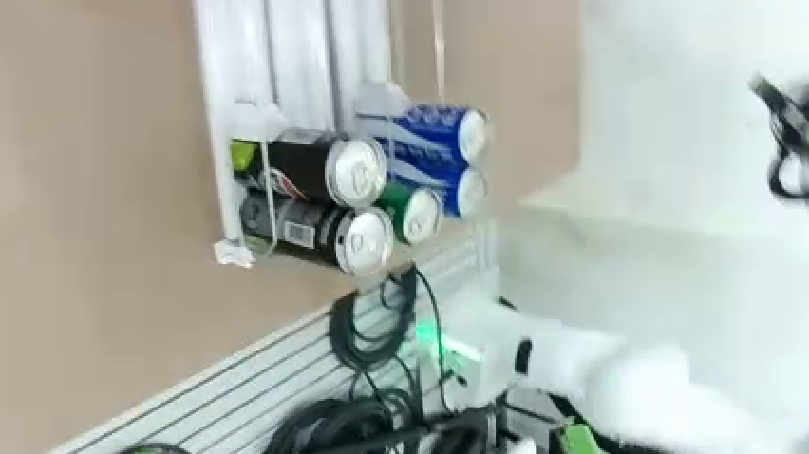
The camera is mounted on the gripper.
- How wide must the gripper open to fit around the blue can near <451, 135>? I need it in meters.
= 0.053
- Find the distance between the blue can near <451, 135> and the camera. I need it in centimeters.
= 60.3
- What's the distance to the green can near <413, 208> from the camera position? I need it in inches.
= 22.3
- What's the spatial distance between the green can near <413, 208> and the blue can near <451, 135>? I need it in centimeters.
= 8.3
